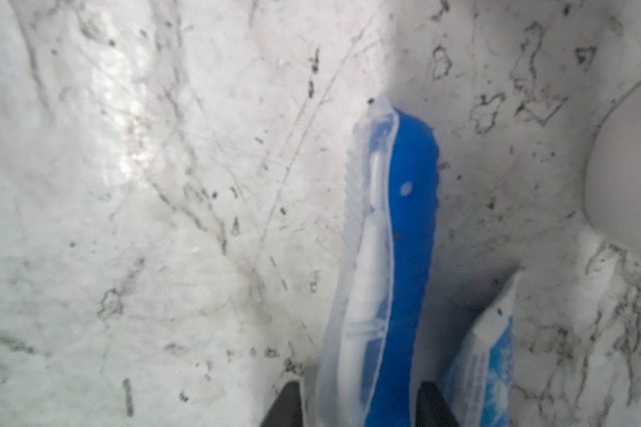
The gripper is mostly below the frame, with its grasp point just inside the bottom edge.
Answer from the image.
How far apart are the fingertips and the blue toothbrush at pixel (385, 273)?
About 1.5 inches from the blue toothbrush at pixel (385, 273).
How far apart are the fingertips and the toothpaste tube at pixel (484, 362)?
About 1.3 inches from the toothpaste tube at pixel (484, 362).
